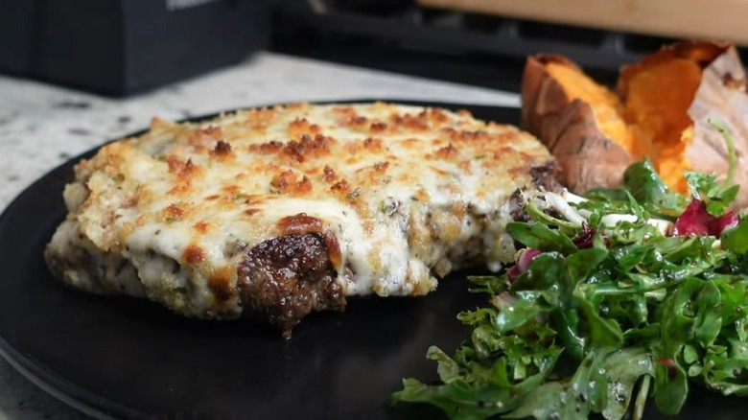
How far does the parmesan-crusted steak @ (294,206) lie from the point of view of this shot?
45.4 centimeters
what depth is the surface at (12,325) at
43.5 centimeters
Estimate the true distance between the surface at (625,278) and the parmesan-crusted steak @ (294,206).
10.3 centimeters
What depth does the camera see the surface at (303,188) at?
46.4 centimeters
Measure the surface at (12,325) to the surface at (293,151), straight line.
11.1 centimeters
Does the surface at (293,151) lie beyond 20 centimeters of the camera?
yes
